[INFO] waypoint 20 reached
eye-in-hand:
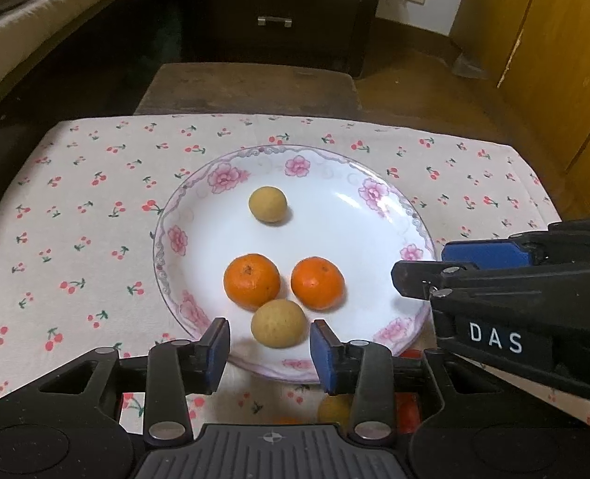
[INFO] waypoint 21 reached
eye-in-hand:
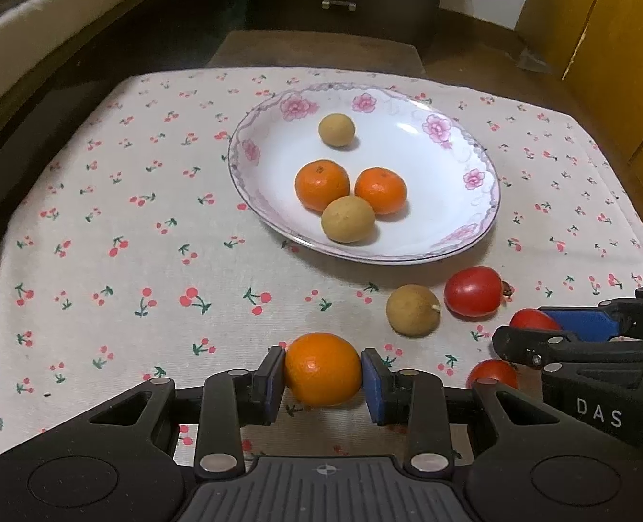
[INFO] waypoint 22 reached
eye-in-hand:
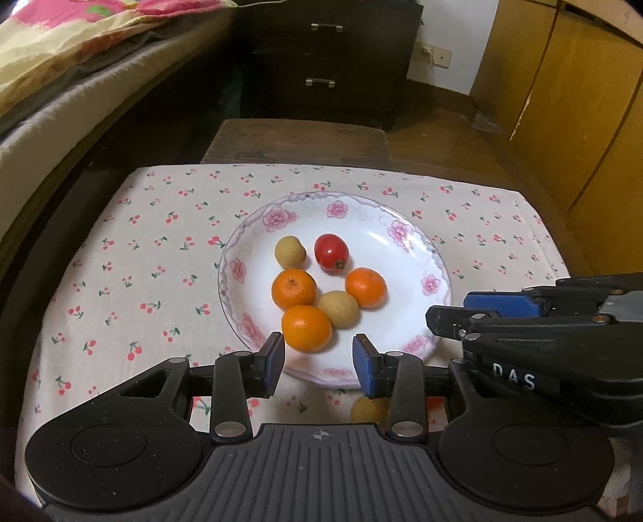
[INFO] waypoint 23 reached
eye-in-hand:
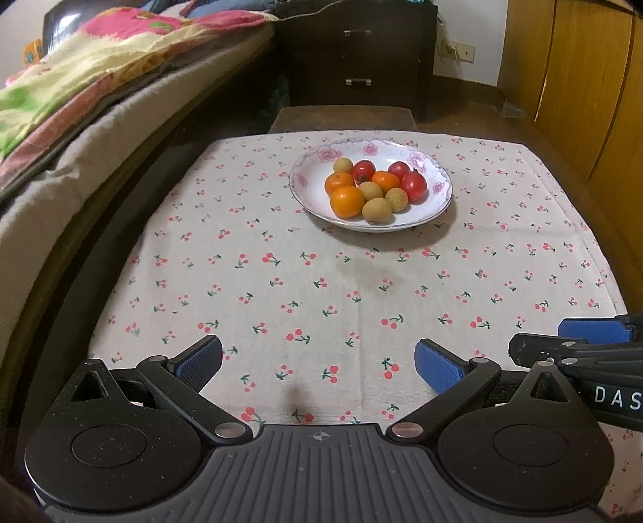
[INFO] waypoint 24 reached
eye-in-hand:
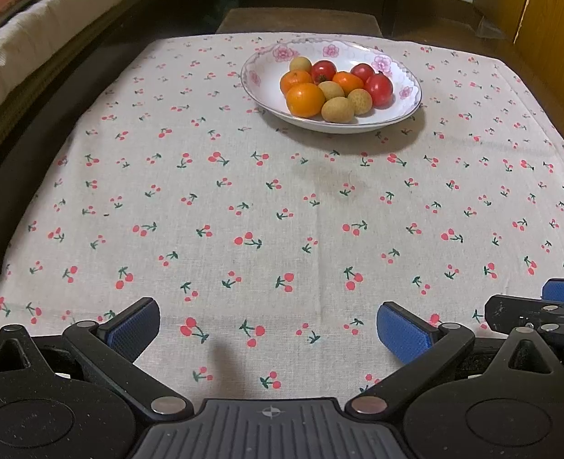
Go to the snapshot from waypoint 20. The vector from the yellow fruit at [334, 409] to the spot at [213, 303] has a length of ten centimetres.
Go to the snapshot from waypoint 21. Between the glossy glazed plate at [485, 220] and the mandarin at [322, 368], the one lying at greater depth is the glossy glazed plate.
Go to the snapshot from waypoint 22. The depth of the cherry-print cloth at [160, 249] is twenty-seven centimetres.
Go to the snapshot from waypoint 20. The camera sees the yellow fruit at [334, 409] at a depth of seventeen centimetres.
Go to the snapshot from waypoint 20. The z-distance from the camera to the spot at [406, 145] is thirty-five centimetres.
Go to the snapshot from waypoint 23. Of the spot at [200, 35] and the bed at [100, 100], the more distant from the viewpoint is the spot at [200, 35].
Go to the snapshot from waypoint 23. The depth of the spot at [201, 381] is twelve centimetres.
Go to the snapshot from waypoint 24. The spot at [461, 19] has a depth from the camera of one hundred twenty centimetres.
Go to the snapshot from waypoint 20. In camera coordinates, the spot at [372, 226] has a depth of twenty-seven centimetres.
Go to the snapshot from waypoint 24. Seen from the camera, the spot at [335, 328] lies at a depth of twenty-one centimetres.
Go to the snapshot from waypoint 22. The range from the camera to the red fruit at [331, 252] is twenty-five centimetres.
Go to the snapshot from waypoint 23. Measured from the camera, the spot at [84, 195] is twenty-four centimetres away.
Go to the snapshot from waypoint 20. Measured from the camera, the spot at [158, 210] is twenty-six centimetres away.
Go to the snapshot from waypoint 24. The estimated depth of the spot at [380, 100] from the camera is thirty-two centimetres.
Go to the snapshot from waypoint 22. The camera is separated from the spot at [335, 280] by twenty-six centimetres.
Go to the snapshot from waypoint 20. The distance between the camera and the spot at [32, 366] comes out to seventeen centimetres.
